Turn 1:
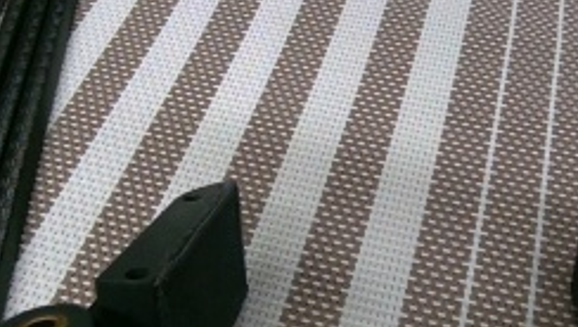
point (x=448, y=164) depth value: 4.5 inches
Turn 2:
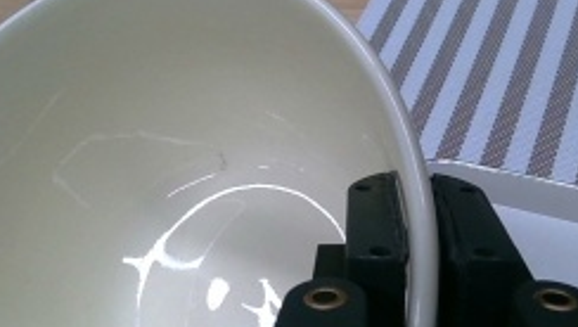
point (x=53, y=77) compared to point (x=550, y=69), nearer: point (x=53, y=77)
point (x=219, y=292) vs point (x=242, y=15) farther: point (x=219, y=292)
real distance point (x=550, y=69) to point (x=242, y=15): 7.6 inches
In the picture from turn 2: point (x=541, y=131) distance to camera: 9.6 inches
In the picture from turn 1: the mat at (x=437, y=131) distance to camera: 4.7 inches
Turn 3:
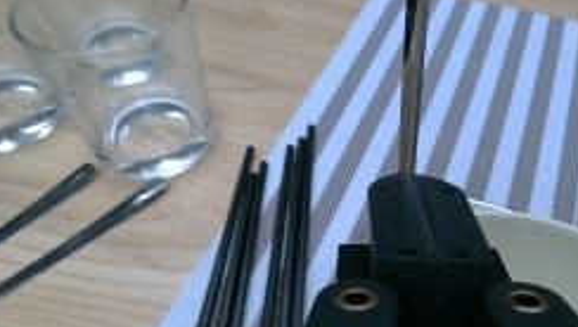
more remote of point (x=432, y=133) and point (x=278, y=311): point (x=432, y=133)
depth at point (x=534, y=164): 10.4 inches
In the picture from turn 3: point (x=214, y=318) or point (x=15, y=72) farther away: point (x=15, y=72)
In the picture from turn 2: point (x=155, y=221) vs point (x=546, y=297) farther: point (x=155, y=221)
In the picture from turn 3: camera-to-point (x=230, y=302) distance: 9.0 inches
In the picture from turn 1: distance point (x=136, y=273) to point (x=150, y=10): 4.1 inches
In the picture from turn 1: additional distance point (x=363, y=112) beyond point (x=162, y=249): 2.2 inches
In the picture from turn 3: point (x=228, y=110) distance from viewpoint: 12.4 inches
